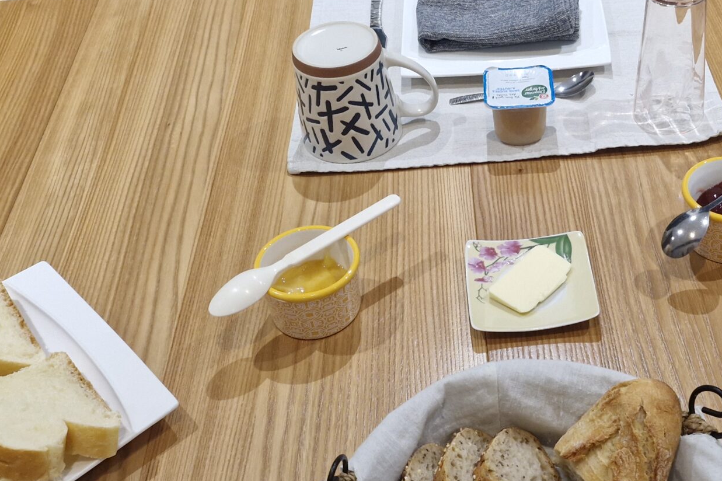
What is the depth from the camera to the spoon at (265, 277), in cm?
75.4
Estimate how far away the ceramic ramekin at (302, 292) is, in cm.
76.2
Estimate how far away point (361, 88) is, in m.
0.87
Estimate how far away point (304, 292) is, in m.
0.74
